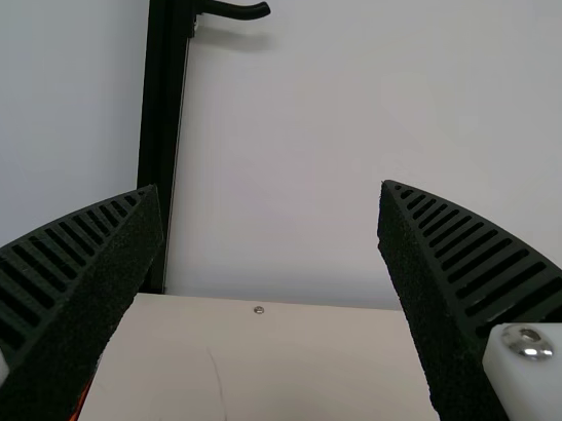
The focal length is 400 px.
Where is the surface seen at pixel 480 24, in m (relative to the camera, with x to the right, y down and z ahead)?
(0.279, -0.260, 0.534)

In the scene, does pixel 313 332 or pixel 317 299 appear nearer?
pixel 313 332

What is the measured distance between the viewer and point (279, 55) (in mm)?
523

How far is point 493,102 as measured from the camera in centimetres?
56.8

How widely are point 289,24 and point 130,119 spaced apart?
0.242 meters

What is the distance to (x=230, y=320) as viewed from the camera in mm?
515

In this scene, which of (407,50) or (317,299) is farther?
(317,299)

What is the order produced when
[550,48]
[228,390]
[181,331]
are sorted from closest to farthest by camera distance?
[228,390], [181,331], [550,48]

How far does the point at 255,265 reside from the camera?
1.992 feet

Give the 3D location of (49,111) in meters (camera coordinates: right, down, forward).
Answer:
(-0.294, -0.127, 0.512)

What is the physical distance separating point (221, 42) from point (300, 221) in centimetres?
26.9

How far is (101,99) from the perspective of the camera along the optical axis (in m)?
0.514

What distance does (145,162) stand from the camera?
0.515 m

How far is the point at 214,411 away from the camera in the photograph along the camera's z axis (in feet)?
1.304

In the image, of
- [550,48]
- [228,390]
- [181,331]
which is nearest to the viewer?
[228,390]

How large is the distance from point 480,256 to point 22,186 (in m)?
0.590

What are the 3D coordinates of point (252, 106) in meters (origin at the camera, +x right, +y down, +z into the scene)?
(-0.038, -0.141, 0.539)

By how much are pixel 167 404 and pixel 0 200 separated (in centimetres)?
35.7

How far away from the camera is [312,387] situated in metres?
0.444

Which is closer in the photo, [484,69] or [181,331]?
[181,331]

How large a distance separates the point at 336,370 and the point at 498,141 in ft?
1.342

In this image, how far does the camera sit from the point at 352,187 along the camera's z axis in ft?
1.922

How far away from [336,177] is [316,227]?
8.1cm
